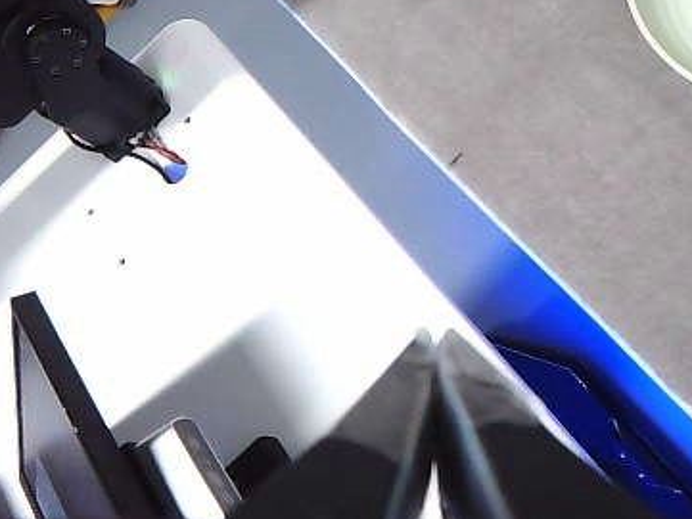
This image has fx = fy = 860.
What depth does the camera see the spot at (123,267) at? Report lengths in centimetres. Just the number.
58.7

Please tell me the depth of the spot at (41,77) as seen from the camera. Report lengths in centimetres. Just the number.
46.6

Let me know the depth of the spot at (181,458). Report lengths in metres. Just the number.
0.397

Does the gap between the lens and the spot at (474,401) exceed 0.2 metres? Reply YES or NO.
NO

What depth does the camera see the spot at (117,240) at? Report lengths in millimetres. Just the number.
595

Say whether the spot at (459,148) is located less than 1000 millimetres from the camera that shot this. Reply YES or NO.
YES

